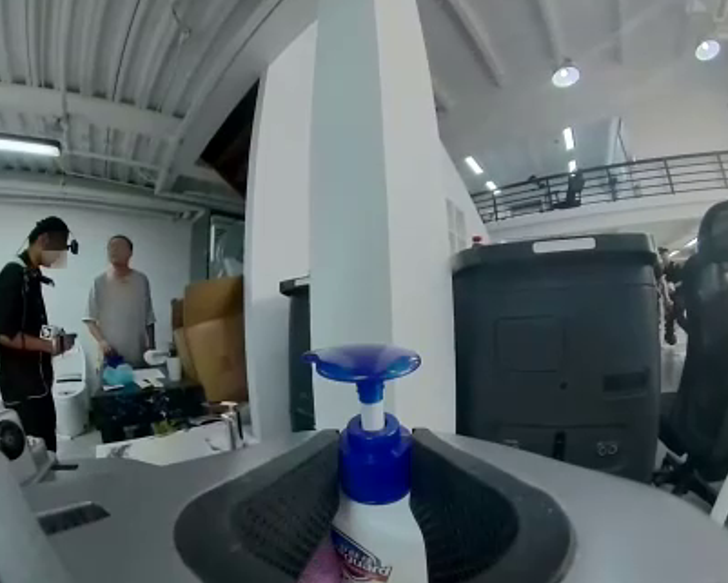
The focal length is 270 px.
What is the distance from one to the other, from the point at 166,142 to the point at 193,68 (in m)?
1.092

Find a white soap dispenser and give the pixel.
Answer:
(356, 578)

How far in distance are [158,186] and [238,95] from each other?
1.809 meters

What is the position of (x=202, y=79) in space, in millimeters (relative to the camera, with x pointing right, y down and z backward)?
(-1214, -1581, -1582)

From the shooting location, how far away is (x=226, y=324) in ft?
4.402

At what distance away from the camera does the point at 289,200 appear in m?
1.385

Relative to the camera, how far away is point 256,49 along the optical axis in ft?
4.001

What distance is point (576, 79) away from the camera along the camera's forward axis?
3.345 m

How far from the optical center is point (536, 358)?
53.3cm

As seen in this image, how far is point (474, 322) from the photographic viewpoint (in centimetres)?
61.6

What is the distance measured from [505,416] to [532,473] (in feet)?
2.019

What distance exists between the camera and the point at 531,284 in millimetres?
547

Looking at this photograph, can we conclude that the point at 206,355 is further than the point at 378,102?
Yes

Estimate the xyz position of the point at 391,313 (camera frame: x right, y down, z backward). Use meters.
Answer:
(0.042, 0.034, -0.421)

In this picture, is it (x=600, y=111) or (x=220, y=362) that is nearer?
(x=220, y=362)

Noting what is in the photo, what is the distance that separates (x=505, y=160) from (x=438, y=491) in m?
6.416

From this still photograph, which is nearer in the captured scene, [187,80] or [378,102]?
[378,102]

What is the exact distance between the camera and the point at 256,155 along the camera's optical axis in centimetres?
130.0
